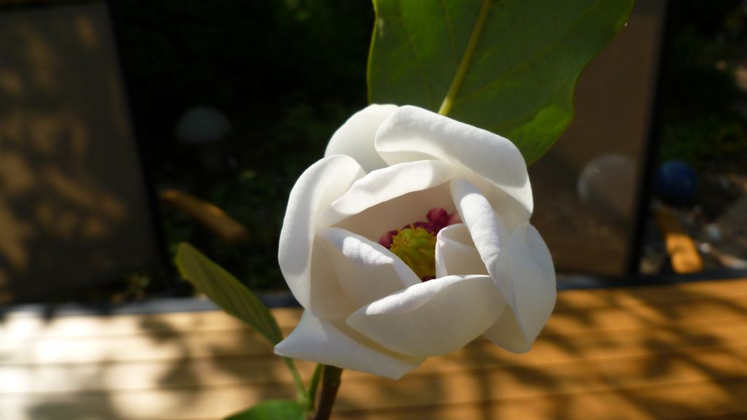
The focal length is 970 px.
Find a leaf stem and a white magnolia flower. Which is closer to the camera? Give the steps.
Leaf stem: at (314, 386), depth ≈ 34.1 cm
White magnolia flower: at (421, 238), depth ≈ 27.6 cm
Comparison: 27.6 < 34.1
Answer: white magnolia flower
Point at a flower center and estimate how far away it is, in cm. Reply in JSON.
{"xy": [419, 241], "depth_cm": 27.6}
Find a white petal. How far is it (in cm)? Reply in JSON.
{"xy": [432, 315], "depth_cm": 24.8}
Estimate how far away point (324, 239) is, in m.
0.264
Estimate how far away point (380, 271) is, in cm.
25.6
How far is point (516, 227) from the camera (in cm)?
25.9
